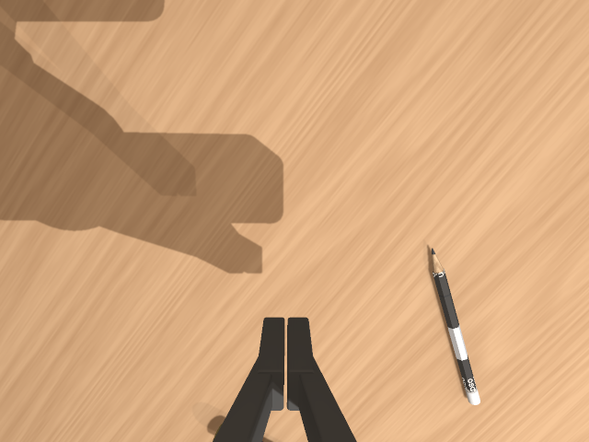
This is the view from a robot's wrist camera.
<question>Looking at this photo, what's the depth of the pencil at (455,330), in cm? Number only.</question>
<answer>19.8</answer>
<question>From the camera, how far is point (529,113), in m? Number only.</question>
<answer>0.178</answer>
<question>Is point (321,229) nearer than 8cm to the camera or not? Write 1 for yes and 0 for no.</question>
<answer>0</answer>
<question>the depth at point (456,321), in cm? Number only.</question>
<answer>19.7</answer>
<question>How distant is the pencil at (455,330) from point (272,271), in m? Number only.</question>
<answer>0.114</answer>
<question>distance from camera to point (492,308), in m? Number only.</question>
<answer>0.202</answer>
